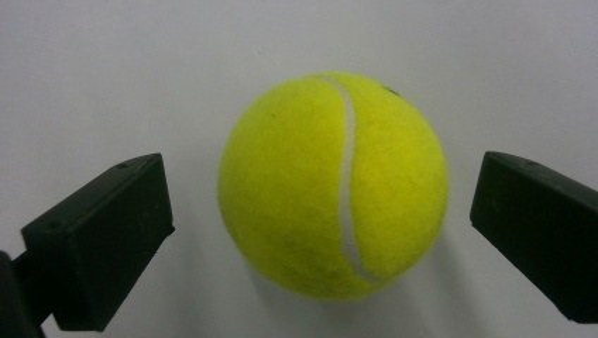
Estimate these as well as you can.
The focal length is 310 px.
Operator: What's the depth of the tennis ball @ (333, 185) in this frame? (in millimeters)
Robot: approximately 66 millimeters
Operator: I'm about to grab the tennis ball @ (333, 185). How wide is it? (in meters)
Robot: approximately 0.058 meters
